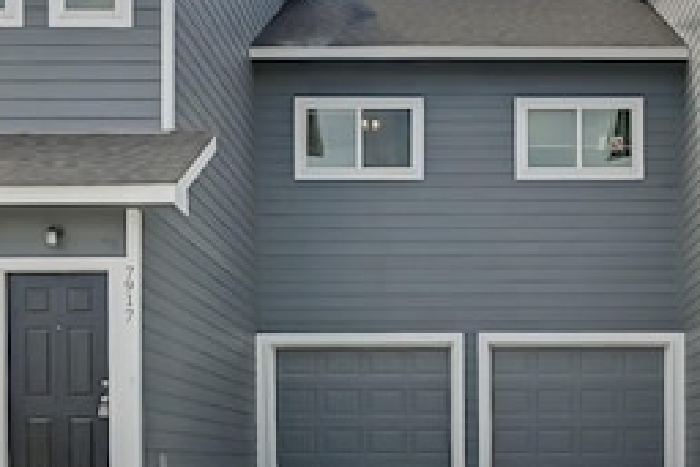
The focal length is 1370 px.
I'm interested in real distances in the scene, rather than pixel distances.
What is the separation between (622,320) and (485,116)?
2.59 m

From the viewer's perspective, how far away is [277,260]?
14568 millimetres

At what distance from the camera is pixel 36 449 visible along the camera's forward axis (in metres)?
11.2

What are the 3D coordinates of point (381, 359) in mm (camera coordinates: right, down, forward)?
(342, 1324, 14659)

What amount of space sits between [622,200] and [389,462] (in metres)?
3.70

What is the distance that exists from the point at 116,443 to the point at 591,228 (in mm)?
5729

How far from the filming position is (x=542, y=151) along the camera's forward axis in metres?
14.4

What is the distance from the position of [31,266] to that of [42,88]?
1.65 m

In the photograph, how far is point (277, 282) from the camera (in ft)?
47.8

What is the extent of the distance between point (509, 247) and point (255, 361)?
9.53ft

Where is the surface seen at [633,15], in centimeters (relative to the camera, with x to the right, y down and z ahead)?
(315, -243, 1500)

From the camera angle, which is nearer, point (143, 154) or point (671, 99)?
point (143, 154)

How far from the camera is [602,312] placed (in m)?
14.4

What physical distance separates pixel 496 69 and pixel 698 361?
367 cm

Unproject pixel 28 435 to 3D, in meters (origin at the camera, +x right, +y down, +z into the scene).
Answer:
(-2.52, 1.59, 11.20)

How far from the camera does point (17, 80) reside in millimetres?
11871

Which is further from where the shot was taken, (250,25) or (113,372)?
(250,25)

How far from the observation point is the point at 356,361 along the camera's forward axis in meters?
14.7

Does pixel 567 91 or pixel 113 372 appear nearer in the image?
pixel 113 372

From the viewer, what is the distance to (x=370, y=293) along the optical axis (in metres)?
14.5

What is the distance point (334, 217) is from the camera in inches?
571
